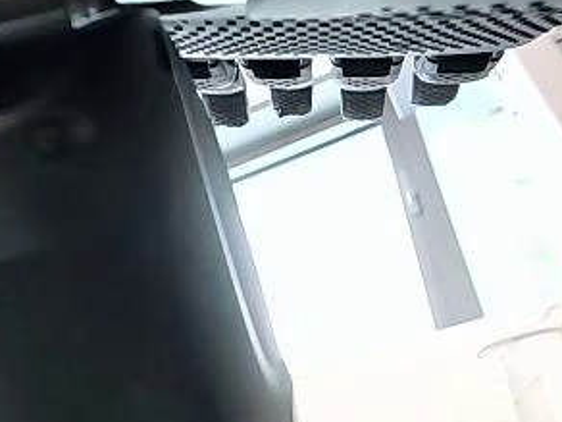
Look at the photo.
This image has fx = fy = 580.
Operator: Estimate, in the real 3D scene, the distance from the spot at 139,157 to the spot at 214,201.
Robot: ~10 mm
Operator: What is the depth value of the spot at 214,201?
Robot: ~58 mm
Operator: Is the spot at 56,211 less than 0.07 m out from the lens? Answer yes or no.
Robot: Yes
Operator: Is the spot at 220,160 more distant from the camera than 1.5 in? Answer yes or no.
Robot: Yes
